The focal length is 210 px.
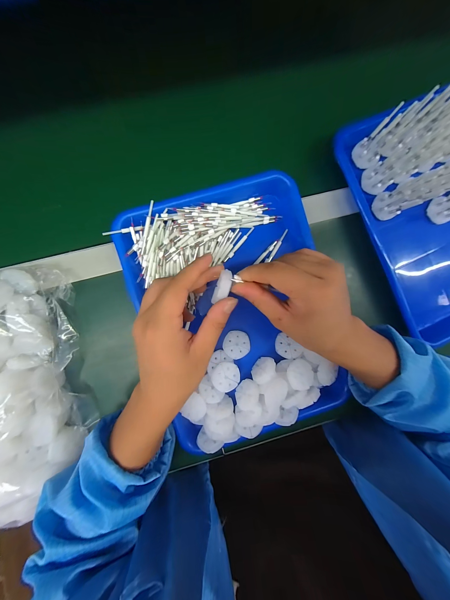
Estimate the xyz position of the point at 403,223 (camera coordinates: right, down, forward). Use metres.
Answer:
(0.272, -0.117, 0.313)

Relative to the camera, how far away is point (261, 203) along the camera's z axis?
293 mm

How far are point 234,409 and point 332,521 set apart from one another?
0.540 ft

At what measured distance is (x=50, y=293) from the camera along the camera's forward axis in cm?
26.7

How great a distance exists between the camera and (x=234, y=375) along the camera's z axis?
0.279 meters

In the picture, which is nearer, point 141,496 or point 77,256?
point 141,496

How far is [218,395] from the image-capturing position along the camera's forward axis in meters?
0.275

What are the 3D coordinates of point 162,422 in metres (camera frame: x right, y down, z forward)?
(-0.063, 0.122, 0.205)

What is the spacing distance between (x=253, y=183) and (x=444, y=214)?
28.0 cm

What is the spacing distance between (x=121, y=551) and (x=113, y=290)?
0.980ft

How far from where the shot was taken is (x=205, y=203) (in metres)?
0.277

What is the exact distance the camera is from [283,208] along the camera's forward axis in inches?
11.36

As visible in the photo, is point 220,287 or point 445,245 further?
point 445,245

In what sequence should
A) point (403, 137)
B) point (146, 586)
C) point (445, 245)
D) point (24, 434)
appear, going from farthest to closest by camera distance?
point (445, 245)
point (403, 137)
point (24, 434)
point (146, 586)

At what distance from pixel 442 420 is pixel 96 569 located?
38.1 cm

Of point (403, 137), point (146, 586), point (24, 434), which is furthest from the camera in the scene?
point (403, 137)

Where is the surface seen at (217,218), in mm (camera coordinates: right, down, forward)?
(-11, -108, 274)

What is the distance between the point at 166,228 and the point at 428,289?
40.0 cm

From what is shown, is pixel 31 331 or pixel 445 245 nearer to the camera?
pixel 31 331

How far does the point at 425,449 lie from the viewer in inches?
9.32

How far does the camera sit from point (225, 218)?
27.6 centimetres

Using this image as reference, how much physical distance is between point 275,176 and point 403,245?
230mm

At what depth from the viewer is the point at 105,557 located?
20.5 centimetres
